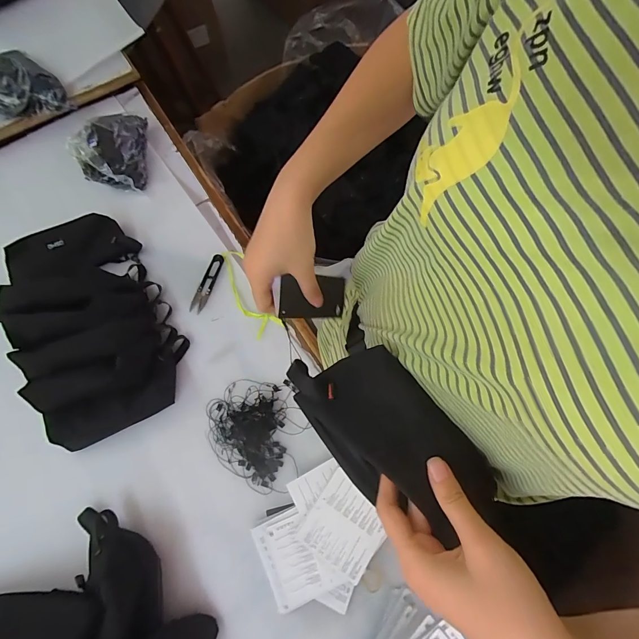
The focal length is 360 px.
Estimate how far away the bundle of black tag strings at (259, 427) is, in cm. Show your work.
Edges: (262, 382), (262, 494)
Real size ≈ 15.8 cm
Size in the image = 494 - 382 = 112 px
Distance = focal length × real size / size in the image = 360 × 15.8 / 112 = 50.8 cm
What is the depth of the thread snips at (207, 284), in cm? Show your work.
Edges: (220, 254), (195, 311)
Real size ≈ 10.0 cm
Size in the image = √((220 - 195)² + (311 - 254)²) = 62 px
Distance = focal length × real size / size in the image = 360 × 10.0 / 62 = 58.1 cm
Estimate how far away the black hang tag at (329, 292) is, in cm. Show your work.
Edges: (279, 297), (344, 297)
Real size ≈ 7.1 cm
Size in the image = 344 - 279 = 65 px
Distance = focal length × real size / size in the image = 360 × 7.1 / 65 = 39.3 cm
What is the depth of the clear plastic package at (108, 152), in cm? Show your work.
Edges: (68, 148), (147, 148)
Real size ≈ 14.0 cm
Size in the image = 147 - 68 = 79 px
Distance = focal length × real size / size in the image = 360 × 14.0 / 79 = 63.8 cm
